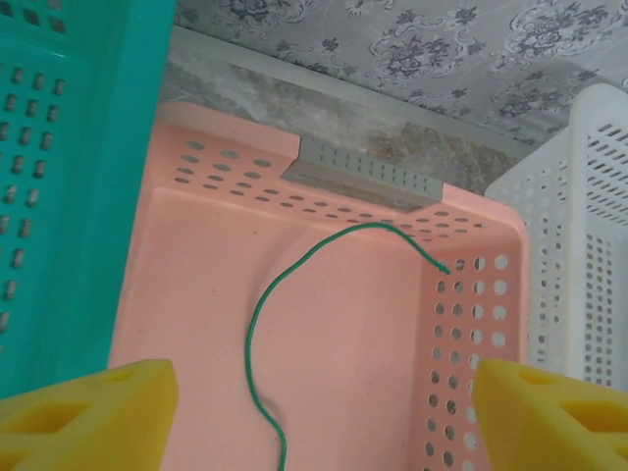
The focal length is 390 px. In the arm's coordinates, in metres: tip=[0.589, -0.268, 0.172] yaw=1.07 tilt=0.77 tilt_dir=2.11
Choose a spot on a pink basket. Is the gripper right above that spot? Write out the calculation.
Pink basket: pixel (197, 295)
Going straight down, the gripper lands at: (214, 341)
Gap right in the picture ~ -0.011 m
Gap up in the picture ~ 0.026 m
Picture right, in the arm's axes = (cos(yaw), sin(yaw)) = (cos(1.07), sin(1.07)) = (0.480, 0.877)
Picture up, in the arm's axes = (-sin(yaw), cos(yaw)) = (-0.877, 0.480)
Move = gap right * picture right + gap up * picture up = -0.011 * (0.480, 0.877) + 0.026 * (-0.877, 0.480) = (-0.028, 0.003) m
Goal = tip + move = (0.589, -0.268) + (-0.028, 0.003) = (0.561, -0.265) m
Length of the move = sqrt((-0.028)**2 + 0.003**2) = 0.028 m
Lined up (within 0.02 m)? 0.028 >= 0.02, so no
